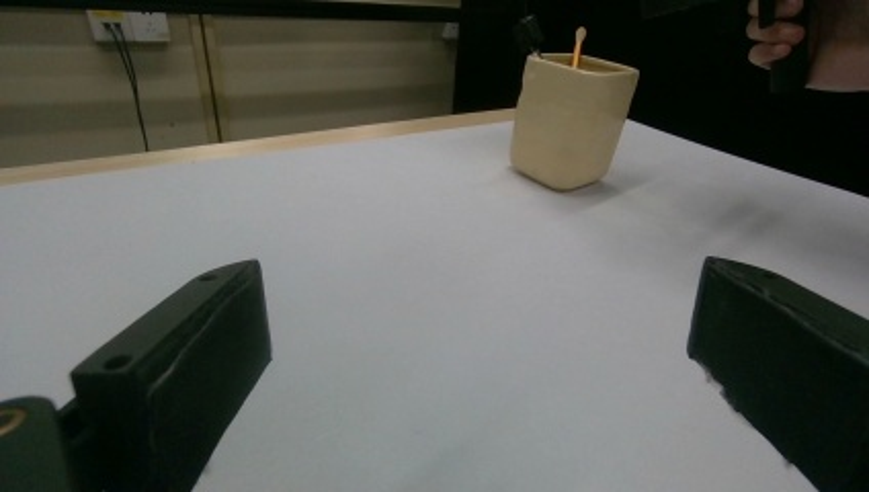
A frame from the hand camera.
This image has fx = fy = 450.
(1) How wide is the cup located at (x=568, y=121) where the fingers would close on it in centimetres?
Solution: 9.6 centimeters.
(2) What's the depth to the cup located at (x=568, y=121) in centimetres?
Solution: 38.4 centimeters.
